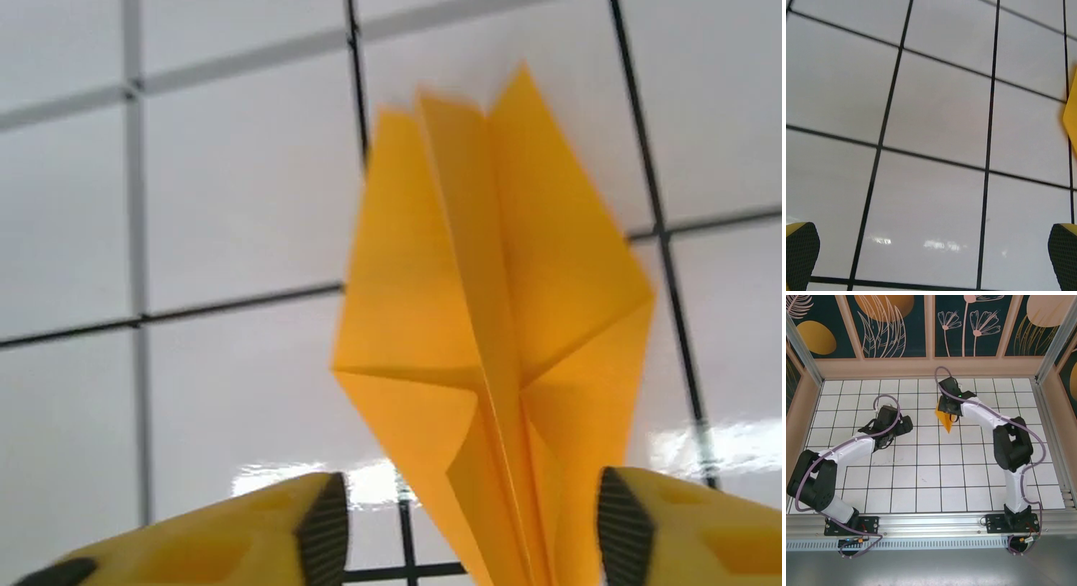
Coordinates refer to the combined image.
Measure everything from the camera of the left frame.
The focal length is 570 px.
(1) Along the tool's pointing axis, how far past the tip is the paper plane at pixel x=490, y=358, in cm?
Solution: 8.2 centimeters
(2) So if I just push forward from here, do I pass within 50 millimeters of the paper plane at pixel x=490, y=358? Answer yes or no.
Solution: yes
